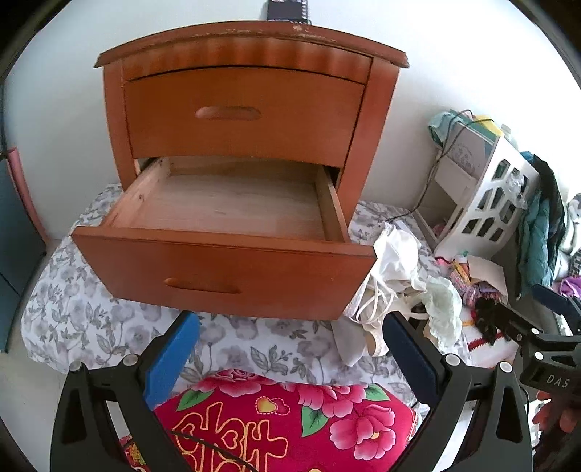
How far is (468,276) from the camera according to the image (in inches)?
21.83

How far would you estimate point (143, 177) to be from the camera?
33.2 centimetres

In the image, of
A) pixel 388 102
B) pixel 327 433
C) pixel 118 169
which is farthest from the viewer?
pixel 118 169

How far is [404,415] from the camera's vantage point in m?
0.200

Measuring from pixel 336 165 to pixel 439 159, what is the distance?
0.579m

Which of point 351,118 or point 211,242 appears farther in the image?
point 351,118

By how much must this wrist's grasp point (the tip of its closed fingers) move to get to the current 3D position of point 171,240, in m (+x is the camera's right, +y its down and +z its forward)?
(-0.114, -0.043, 0.062)

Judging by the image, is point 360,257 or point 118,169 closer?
point 360,257

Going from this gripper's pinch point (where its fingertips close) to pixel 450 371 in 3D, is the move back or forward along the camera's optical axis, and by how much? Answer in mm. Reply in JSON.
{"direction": "back", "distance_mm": 72}

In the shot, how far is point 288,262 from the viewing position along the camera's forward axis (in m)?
0.215

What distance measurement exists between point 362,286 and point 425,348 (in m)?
0.246

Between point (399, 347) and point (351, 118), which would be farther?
point (351, 118)

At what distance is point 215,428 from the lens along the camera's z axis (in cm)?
16.5

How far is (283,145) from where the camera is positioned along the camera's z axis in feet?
1.020

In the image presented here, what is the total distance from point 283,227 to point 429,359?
1.043 feet

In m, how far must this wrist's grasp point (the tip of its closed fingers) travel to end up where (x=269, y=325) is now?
0.315

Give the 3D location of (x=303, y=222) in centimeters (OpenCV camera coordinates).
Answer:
(2.2, -4.7, 38.4)

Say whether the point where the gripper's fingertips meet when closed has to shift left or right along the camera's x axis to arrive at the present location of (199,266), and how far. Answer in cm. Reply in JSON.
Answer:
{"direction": "left", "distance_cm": 9.5}

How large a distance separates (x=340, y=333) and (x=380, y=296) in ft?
0.361

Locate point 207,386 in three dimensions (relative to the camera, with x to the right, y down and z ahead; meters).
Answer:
(-0.104, 0.172, 0.228)

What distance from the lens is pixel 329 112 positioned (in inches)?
10.69

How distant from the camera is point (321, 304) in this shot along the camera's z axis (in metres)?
0.276

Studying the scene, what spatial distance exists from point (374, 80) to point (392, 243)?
11.40 inches

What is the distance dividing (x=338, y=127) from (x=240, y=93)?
0.151 metres

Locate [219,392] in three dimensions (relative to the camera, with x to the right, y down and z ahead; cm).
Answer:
(-8.4, 16.9, 21.4)

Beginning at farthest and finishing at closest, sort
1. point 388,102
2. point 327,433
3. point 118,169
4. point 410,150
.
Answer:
1. point 410,150
2. point 118,169
3. point 388,102
4. point 327,433

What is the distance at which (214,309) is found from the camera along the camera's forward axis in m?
0.284
